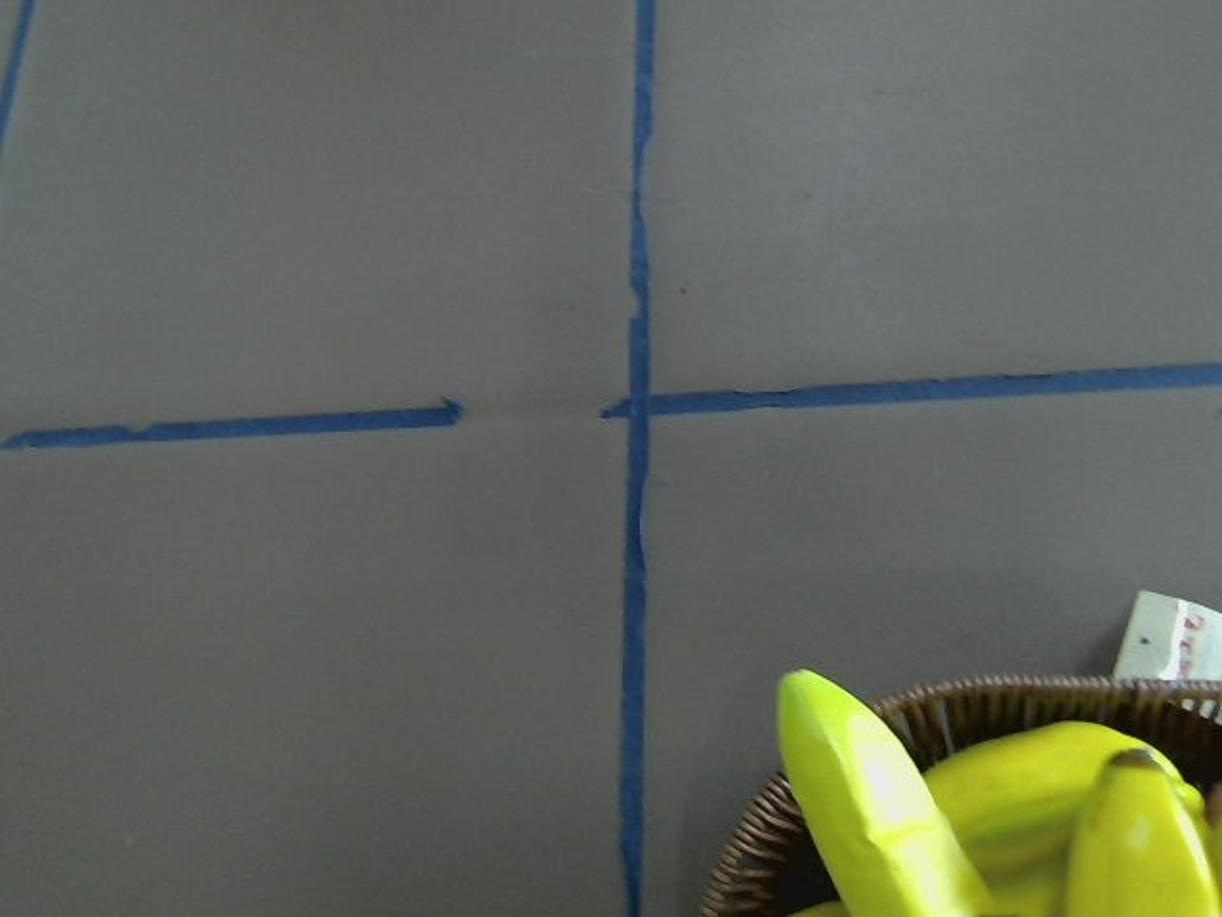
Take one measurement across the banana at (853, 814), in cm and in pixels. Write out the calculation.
True span ≈ 3.8 cm
Edges: (814, 837), (920, 776)
Span in the image = √((920 − 814)² + (837 − 776)²) = 122 px
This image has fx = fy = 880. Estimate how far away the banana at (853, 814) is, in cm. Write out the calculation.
Distance = focal length × true span ÷ span in the image = 880 × 3.8 ÷ 122 = 27.4 cm
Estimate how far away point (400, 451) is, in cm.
43.1
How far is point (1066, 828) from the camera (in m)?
0.274
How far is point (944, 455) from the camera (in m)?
0.382
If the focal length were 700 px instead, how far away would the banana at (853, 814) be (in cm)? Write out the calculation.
Distance = focal length × true span ÷ span in the image = 700 × 3.8 ÷ 122 = 21.8 cm
